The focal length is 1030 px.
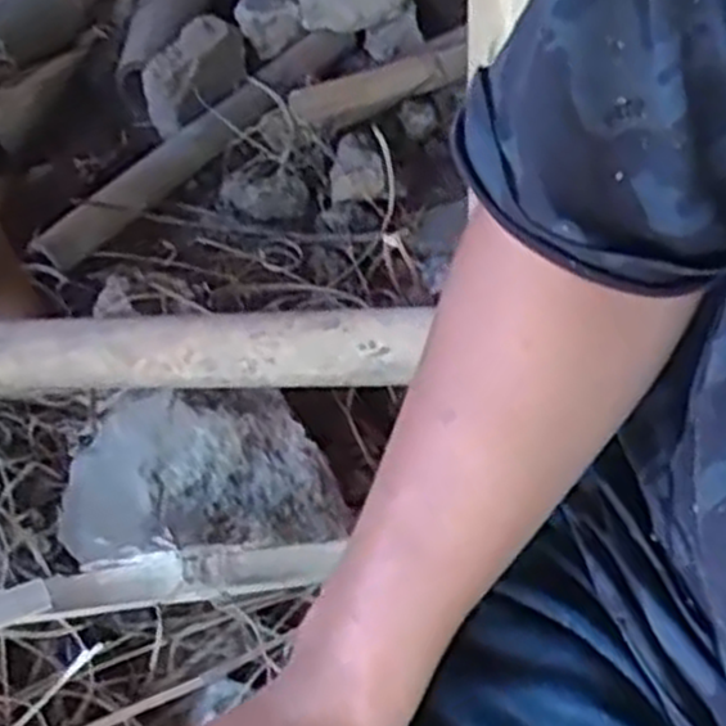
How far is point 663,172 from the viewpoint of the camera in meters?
0.276

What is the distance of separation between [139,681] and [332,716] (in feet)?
1.057

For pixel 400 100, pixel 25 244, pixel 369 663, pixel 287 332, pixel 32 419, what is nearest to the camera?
pixel 369 663

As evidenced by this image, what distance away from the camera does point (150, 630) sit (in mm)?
631

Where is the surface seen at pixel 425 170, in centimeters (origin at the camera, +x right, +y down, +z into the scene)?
(6.2, -19.0, 100.6)

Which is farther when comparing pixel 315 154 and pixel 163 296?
pixel 315 154

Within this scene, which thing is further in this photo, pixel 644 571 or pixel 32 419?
pixel 32 419

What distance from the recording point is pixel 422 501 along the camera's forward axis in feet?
1.128

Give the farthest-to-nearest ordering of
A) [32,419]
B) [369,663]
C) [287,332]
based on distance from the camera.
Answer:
[32,419] > [287,332] > [369,663]

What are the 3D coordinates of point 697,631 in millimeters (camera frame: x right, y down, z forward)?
(116, 93, 354)

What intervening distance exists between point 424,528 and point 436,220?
59.1cm

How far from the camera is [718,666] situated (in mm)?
342

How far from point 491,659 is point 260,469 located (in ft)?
0.955

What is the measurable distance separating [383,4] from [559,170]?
2.703 ft

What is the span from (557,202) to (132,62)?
0.873 metres

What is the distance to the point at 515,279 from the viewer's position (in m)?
0.349

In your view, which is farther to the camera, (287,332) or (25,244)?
(25,244)

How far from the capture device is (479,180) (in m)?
0.309

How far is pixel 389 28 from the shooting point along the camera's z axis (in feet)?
3.533

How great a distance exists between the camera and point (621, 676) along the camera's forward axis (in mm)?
359

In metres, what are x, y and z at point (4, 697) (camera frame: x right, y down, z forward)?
(-0.208, 0.194, 0.606)

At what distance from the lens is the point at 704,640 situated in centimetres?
35.1

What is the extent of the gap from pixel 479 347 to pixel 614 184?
7.9 cm
